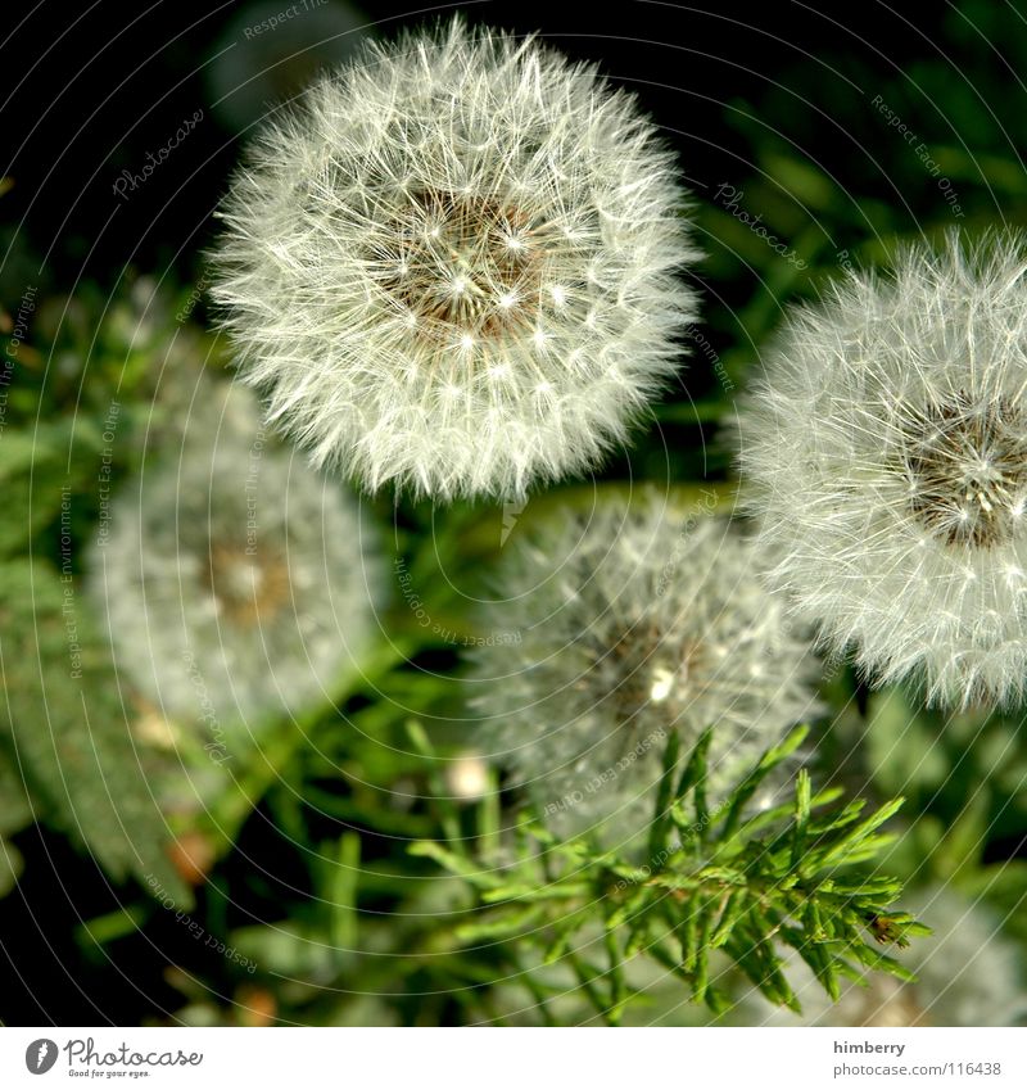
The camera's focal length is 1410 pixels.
The real-world distance between the dandelion seed @ 458,263 and the green foliage @ 700,890 is approximately 72mm.
The real-world width of the dandelion seed @ 458,263 is close to 49mm.
